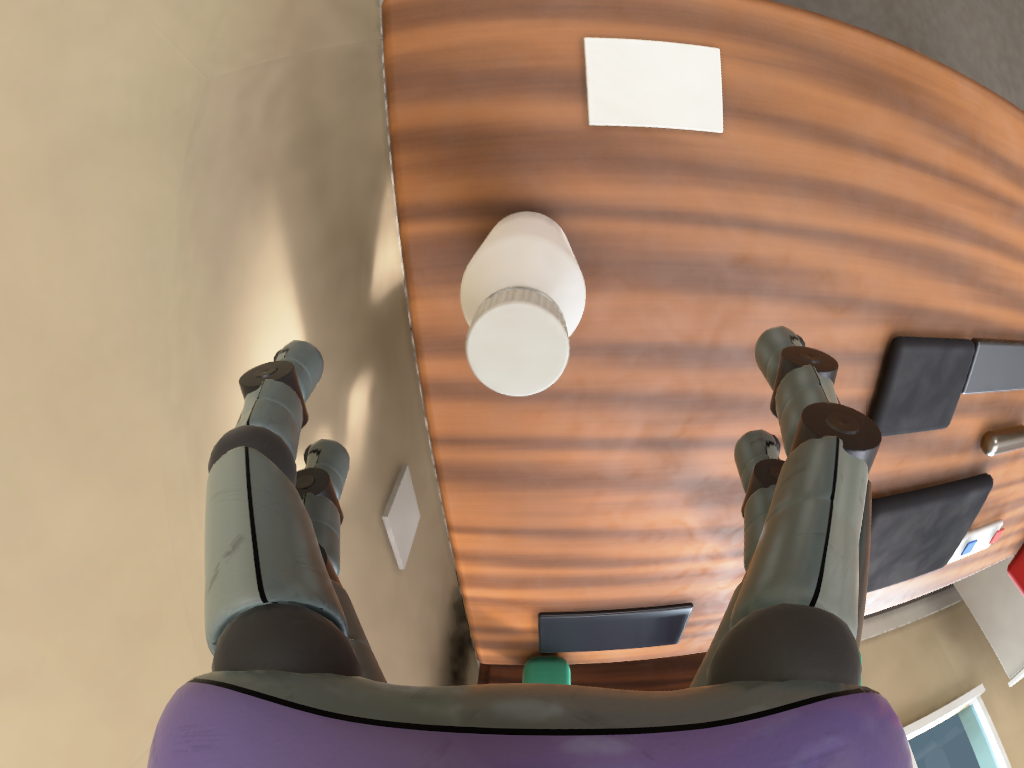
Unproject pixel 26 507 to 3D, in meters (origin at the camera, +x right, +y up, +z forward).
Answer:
(-0.289, -0.074, 0.148)

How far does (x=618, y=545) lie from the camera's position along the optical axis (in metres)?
0.406

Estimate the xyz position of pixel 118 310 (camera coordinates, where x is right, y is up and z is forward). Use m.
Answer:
(-0.286, 0.053, 0.237)

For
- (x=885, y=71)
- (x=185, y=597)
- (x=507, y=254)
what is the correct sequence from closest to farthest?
(x=507, y=254)
(x=885, y=71)
(x=185, y=597)

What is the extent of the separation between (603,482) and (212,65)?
0.543 meters

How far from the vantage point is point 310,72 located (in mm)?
477

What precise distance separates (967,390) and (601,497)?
41.0 cm

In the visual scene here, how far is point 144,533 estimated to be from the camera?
25.1cm

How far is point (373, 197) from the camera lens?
0.762 metres

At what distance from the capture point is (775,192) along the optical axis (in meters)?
0.255

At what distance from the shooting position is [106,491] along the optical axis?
219mm

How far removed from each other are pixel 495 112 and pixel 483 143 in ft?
0.072

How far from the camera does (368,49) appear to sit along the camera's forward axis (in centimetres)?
66.1

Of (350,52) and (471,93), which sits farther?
(350,52)

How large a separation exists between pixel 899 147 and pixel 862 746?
399mm

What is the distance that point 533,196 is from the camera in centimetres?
27.0

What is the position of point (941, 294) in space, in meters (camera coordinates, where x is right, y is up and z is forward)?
(0.387, 0.081, 0.269)

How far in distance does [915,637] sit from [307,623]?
10.140 feet

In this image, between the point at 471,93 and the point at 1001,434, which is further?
the point at 1001,434

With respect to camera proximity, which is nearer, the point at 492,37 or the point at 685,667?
the point at 492,37

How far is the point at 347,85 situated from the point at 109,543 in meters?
0.720

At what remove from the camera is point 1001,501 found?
38.3cm

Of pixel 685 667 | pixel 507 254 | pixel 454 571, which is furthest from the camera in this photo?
pixel 454 571
